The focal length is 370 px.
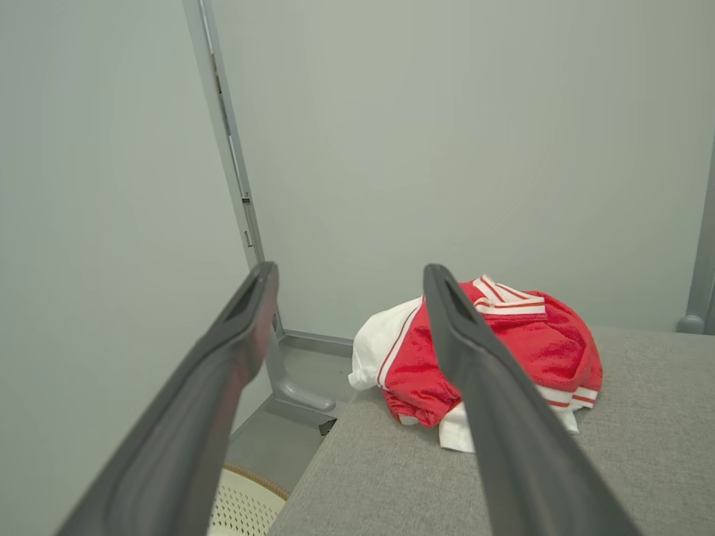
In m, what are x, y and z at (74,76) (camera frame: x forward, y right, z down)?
(0.426, -0.362, -0.246)

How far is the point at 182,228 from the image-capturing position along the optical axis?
600 mm

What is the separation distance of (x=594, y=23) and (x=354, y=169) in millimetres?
487

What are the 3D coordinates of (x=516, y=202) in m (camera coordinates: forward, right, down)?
(0.711, 0.307, -0.128)

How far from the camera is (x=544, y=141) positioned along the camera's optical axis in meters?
0.651

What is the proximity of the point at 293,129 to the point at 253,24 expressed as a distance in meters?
0.242

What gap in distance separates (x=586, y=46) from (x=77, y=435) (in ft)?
3.163

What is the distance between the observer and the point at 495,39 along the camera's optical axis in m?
0.617

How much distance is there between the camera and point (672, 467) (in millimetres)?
265

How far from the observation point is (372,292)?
0.930 metres

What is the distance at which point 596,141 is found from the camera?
2.038 ft

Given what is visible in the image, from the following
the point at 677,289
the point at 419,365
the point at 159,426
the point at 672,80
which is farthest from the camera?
the point at 677,289

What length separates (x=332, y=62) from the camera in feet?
2.431

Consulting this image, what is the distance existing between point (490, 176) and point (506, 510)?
0.726 metres

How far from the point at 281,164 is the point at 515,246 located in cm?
57.0

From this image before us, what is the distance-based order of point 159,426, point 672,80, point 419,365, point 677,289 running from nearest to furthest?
point 159,426
point 419,365
point 672,80
point 677,289

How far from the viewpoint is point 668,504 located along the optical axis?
9.57 inches

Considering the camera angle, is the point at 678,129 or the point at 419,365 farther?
the point at 678,129

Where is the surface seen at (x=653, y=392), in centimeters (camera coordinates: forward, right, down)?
(33.2, 26.5, 11.2)

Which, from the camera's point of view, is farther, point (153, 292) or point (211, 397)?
point (153, 292)

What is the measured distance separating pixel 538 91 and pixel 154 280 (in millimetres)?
718

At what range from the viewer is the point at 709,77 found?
530 mm
